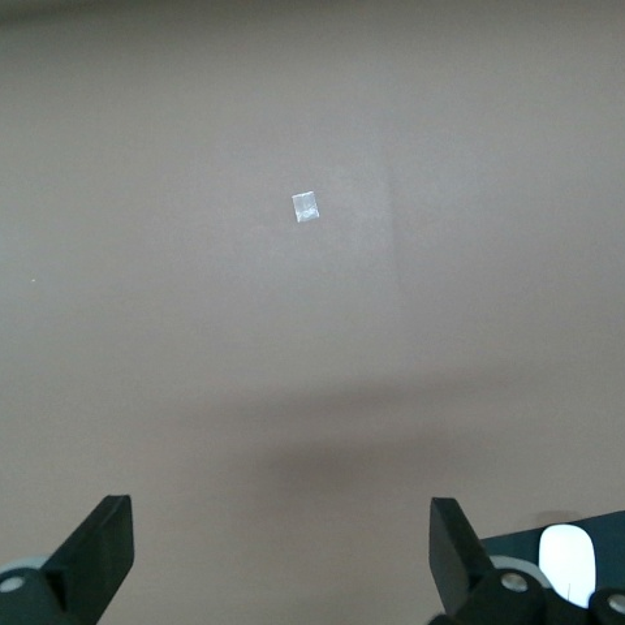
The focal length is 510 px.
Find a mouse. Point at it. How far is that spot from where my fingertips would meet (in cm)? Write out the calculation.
Where the fingertips would meet: at (282, 509), depth ≈ 16.4 cm
Mouse: at (567, 559), depth ≈ 54.7 cm
Forward = object depth - fingertip depth = 54.7 - 16.4 = 38.3 cm
Right of the fingertips ≈ 28.7 cm
Down from the fingertips ≈ 20.2 cm
Distance = √(forward² + right² + down²) = √(38.3² + 28.7² + 20.2²) = 51.9 cm
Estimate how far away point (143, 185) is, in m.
0.562
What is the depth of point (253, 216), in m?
0.557
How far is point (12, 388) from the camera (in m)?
0.594
